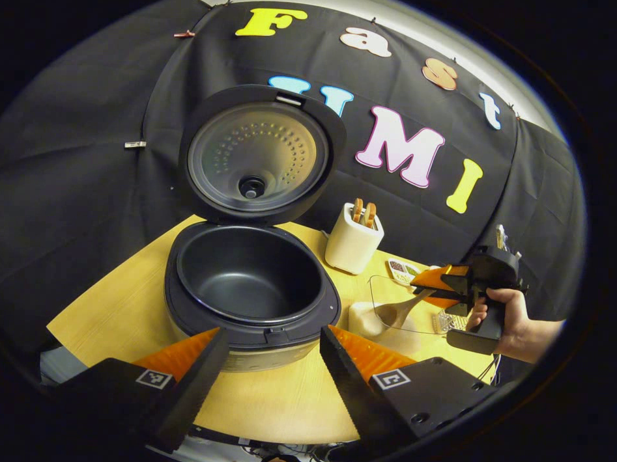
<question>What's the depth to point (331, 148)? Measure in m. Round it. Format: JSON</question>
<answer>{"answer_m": 0.28}</answer>
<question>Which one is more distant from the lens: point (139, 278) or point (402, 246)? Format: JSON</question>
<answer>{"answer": "point (402, 246)"}</answer>
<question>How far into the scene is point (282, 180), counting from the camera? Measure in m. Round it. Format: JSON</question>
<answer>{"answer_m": 0.32}</answer>
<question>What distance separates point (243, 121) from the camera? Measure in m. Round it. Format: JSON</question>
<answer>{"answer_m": 0.22}</answer>
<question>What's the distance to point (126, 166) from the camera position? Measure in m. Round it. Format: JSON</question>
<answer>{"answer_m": 0.57}</answer>
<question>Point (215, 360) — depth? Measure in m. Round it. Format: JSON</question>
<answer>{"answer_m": 0.09}</answer>
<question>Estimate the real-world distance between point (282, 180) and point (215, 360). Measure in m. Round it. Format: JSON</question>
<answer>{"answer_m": 0.29}</answer>
